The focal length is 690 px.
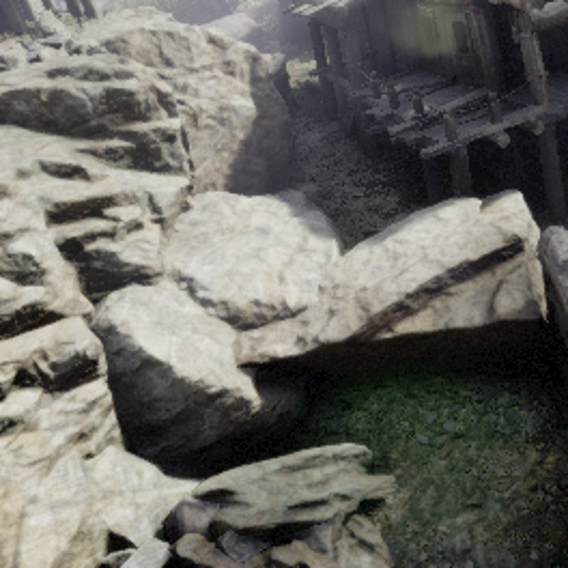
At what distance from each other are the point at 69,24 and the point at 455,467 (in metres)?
19.7

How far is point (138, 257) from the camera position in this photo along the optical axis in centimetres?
1361

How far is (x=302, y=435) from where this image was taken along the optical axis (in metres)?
12.8

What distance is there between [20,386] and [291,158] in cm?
1313

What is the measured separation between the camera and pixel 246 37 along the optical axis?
3938 cm

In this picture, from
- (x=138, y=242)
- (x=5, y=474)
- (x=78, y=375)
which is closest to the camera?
(x=5, y=474)

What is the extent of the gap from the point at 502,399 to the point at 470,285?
1.95 m

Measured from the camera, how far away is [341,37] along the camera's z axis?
94.0ft

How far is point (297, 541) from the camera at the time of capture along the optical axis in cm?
1040

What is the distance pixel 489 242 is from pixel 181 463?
618 centimetres

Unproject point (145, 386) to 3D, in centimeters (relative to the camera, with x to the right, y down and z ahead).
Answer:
(-204, 145, 1217)

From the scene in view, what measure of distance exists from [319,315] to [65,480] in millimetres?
4315

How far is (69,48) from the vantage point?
18.0 meters

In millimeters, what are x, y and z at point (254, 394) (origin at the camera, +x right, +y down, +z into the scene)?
(-353, 1667, 12150)

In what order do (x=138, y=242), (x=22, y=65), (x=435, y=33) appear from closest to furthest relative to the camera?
1. (x=138, y=242)
2. (x=22, y=65)
3. (x=435, y=33)

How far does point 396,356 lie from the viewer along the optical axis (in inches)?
487

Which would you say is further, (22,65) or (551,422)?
(22,65)

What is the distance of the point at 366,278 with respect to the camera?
1282cm

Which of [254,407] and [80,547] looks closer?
[80,547]

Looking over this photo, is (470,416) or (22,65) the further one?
(22,65)

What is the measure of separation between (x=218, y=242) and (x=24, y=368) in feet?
17.5

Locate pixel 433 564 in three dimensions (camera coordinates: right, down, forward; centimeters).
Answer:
(208, 362, 1003)

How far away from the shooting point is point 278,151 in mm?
21249
